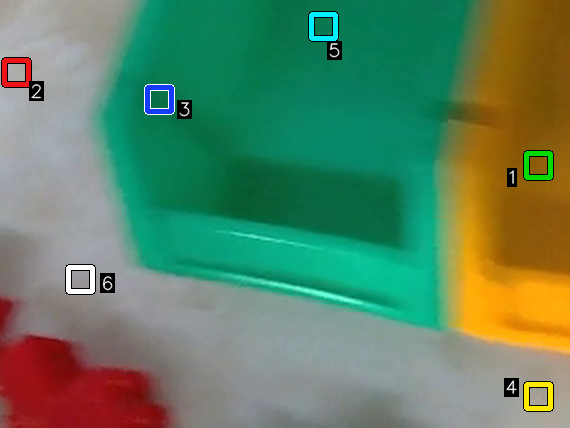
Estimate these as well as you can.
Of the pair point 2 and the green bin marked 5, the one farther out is point 2.
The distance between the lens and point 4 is 26.3 cm.
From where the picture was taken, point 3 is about 26.4 cm away.
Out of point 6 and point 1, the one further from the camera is point 6.
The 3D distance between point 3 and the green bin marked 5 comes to 9.6 cm.
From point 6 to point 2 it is 11.6 cm.
